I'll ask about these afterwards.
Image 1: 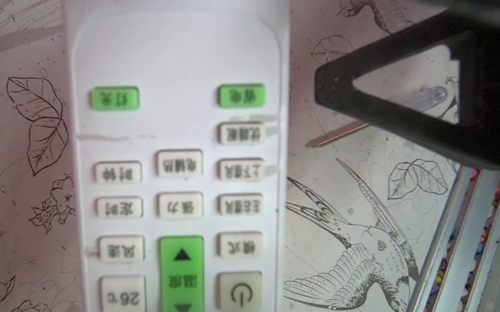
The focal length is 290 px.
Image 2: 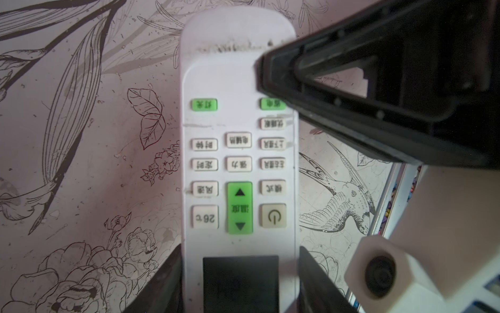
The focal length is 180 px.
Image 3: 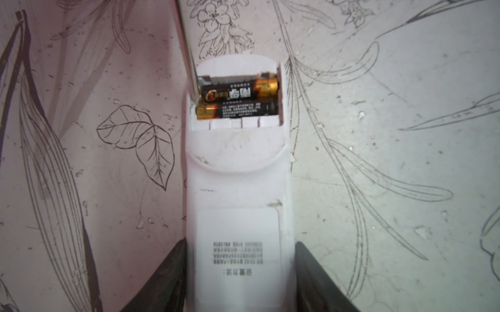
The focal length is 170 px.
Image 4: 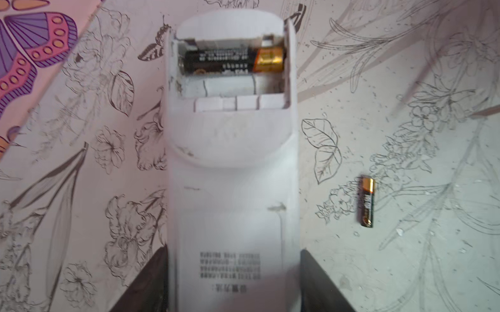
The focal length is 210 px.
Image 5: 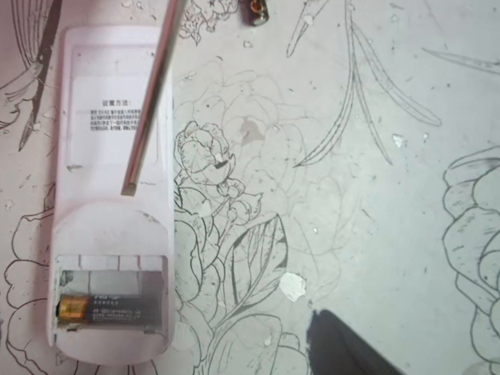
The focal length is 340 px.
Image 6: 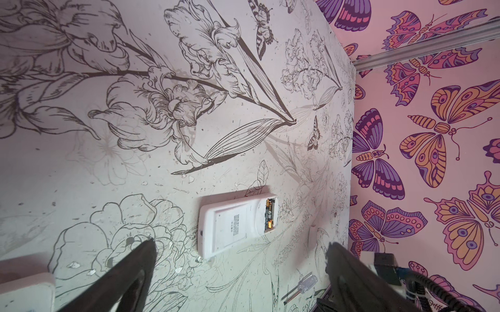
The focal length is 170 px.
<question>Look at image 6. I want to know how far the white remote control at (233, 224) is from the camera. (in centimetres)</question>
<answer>It's 22.4 cm away.</answer>
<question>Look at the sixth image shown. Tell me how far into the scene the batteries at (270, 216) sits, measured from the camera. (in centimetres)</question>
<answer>28.5 cm from the camera.</answer>
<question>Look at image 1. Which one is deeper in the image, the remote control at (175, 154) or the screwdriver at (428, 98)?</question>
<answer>The screwdriver sits farther back.</answer>
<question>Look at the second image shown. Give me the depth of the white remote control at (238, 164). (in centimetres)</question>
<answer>About 8.0 cm.</answer>
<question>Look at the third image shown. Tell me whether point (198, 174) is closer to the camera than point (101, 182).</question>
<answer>Yes</answer>
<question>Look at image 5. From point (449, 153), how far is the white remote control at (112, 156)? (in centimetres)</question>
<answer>Estimated: 17.0 cm.</answer>
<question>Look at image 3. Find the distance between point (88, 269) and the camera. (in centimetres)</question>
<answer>I'd say 11.2 cm.</answer>
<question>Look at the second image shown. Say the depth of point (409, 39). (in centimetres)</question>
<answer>8.0 cm or so.</answer>
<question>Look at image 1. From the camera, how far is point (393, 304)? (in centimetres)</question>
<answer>Roughly 26.3 cm.</answer>
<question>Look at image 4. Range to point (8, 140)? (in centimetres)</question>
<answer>About 35.2 cm from the camera.</answer>
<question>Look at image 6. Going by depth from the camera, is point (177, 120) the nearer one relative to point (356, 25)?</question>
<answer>Yes</answer>
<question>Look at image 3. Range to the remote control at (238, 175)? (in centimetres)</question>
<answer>Roughly 8.8 cm.</answer>
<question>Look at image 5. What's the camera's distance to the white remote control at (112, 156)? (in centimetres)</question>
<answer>Around 14.6 cm.</answer>
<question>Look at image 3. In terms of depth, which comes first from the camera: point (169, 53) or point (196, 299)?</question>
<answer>Point (196, 299), it seems.</answer>
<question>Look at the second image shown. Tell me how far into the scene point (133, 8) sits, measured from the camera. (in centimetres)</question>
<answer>20.5 cm from the camera.</answer>
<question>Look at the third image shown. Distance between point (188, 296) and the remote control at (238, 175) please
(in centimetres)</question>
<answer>I get 6.0 cm.</answer>
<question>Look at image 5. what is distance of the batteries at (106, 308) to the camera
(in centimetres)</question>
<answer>Looks like 14.7 cm.</answer>
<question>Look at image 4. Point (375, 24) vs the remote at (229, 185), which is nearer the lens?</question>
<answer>The remote at (229, 185), I think.</answer>
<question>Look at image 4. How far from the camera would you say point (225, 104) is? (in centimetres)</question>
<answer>Roughly 8.5 cm.</answer>
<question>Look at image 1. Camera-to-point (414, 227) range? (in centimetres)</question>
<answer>The camera is 28.8 cm from point (414, 227).</answer>
